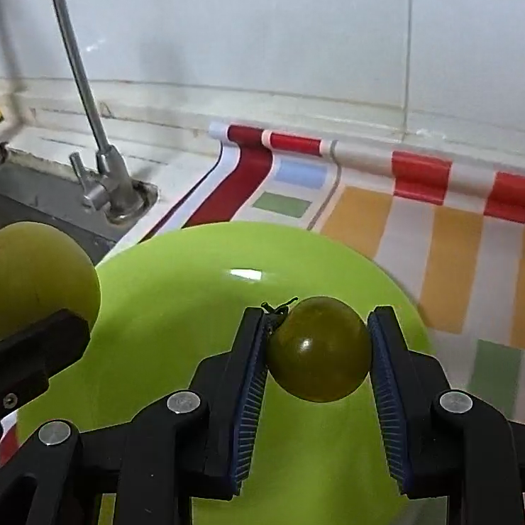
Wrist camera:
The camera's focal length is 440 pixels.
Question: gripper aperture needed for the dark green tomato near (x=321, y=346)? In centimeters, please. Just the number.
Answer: 2.6

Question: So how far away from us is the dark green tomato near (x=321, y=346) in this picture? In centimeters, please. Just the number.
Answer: 10.3

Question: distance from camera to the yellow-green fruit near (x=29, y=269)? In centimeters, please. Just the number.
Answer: 11.7

